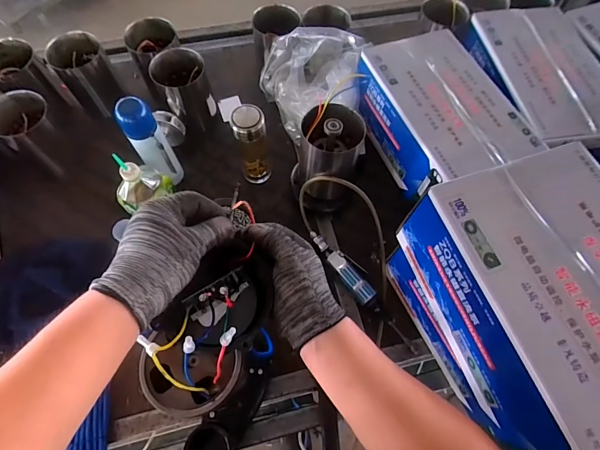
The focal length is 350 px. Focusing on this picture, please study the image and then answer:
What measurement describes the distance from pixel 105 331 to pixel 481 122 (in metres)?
0.743

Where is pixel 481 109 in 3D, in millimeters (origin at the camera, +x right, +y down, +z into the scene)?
(377, -241, 725)

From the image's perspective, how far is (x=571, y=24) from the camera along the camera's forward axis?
33.31 inches

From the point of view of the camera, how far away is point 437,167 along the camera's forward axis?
678 millimetres

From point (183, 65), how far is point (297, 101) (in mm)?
291

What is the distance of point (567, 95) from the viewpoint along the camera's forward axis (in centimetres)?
76.4

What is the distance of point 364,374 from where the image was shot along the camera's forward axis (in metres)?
0.357

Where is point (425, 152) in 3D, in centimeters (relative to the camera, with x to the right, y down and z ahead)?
(24.9, -14.4, 69.0)

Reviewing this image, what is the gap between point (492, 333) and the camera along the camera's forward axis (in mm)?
418

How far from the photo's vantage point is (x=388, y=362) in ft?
1.214

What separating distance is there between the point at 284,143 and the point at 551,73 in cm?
62.9

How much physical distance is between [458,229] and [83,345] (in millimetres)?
400

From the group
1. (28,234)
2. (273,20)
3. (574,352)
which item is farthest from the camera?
(273,20)

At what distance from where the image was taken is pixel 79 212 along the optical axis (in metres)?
0.797

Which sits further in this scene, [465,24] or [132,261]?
[465,24]

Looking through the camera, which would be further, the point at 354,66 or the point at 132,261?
the point at 354,66

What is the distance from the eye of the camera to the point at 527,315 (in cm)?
38.7

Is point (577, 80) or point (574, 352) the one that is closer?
point (574, 352)

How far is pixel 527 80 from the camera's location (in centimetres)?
78.4

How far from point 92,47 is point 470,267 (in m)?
0.957

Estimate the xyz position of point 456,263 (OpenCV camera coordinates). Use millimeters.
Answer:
(201, 50, 447)

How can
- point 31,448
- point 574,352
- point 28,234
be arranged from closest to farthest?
point 31,448 → point 574,352 → point 28,234

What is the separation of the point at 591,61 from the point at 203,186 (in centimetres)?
93.4
